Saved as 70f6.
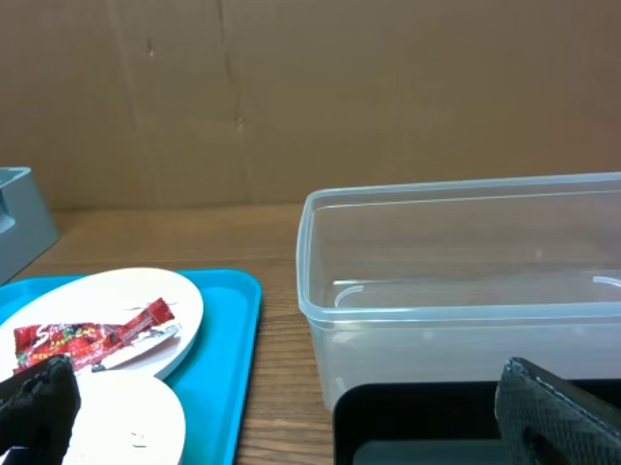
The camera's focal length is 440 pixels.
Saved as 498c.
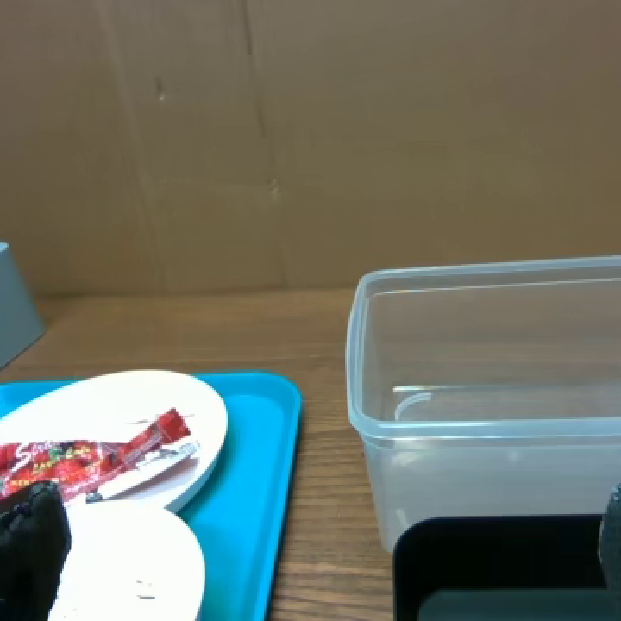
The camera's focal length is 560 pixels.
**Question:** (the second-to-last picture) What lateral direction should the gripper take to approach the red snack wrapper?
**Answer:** Left

